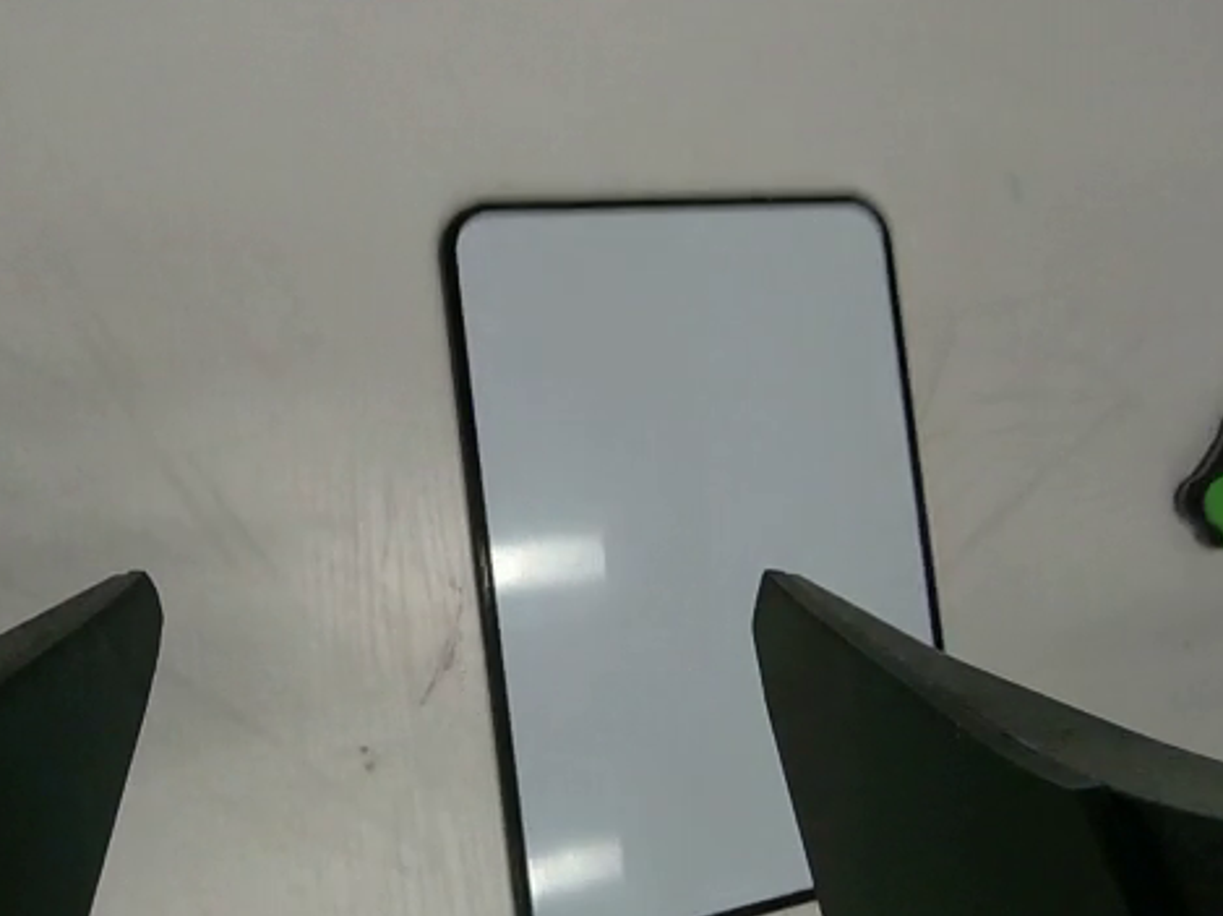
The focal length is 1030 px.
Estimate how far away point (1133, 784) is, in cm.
7.5
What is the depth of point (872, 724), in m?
0.109
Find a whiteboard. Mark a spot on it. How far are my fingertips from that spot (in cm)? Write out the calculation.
Where the fingertips would meet: pixel (452, 596), depth ~ 14.9 cm
Whiteboard: pixel (681, 371), depth ~ 42.1 cm
Ahead = object depth - fingertip depth = 42.1 - 14.9 = 27.2 cm
Right of the fingertips ~ 9.1 cm
Down from the fingertips ~ -6.1 cm
Distance = sqrt(ahead**2 + right**2 + down**2) = sqrt(27.2**2 + 9.1**2 + (-6.1)**2) = 29.3 cm
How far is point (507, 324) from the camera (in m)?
0.402
